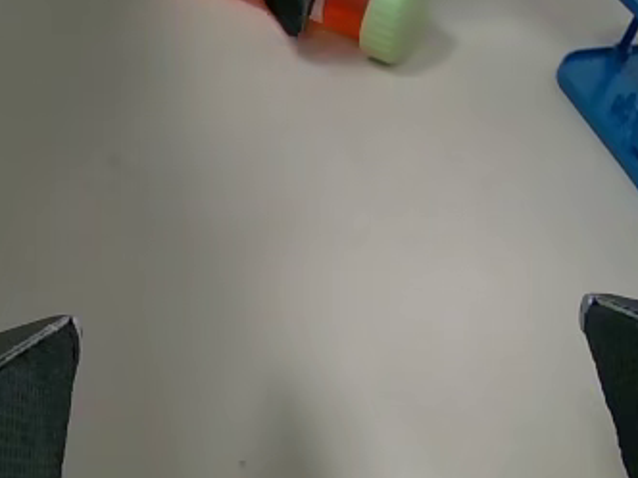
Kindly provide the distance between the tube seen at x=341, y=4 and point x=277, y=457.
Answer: 0.158 m
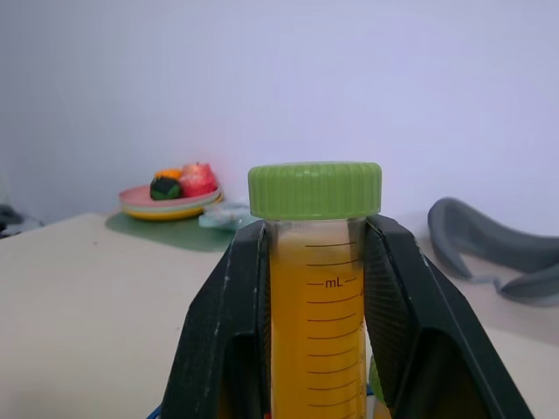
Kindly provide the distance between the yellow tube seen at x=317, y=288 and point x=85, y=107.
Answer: 0.990 m
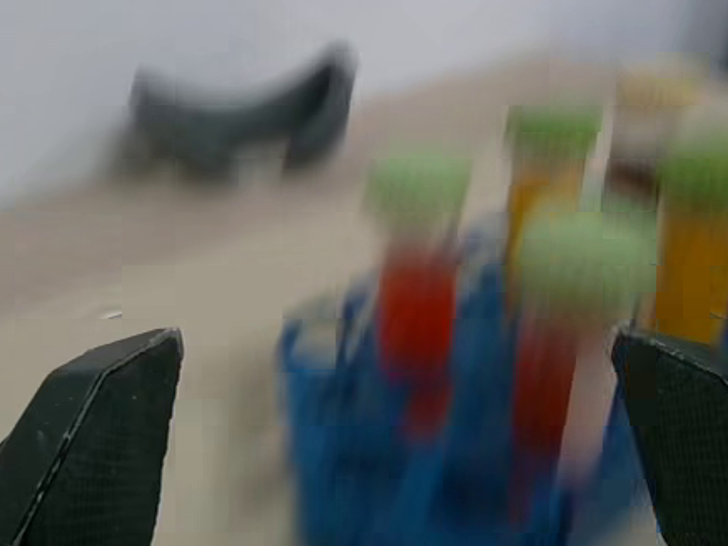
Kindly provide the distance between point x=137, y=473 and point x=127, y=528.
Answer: 0.007 m
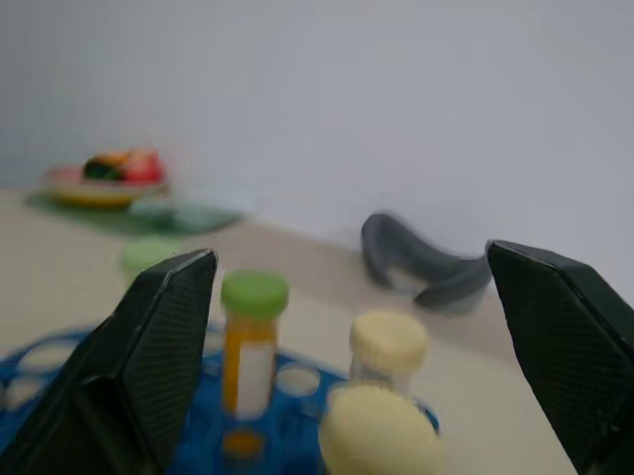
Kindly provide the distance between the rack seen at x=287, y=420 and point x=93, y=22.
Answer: 0.880 m
